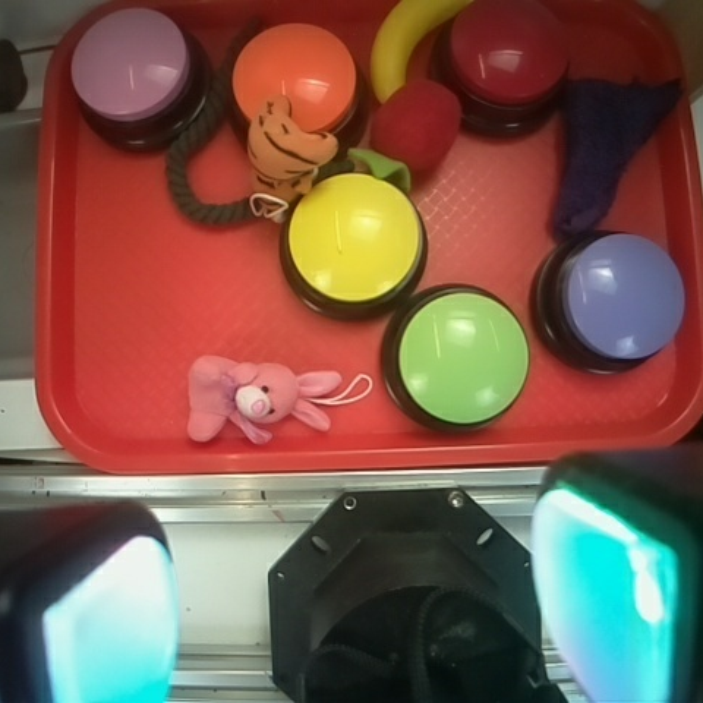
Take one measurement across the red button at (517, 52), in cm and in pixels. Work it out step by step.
Actual span ≈ 6.8 cm
Opposite edges: (451, 52), (567, 52)
Apparent span = 567 − 451 = 116 px
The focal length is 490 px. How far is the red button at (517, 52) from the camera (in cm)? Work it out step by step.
Depth = focal length × actual span ÷ apparent span = 490 × 6.8 ÷ 116 = 28.7 cm
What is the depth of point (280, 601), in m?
0.262
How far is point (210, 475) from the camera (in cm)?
28.0
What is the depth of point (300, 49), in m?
0.267
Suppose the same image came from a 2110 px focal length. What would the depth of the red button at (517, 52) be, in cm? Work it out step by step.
Depth = focal length × actual span ÷ apparent span = 2110 × 6.8 ÷ 116 = 123.7 cm
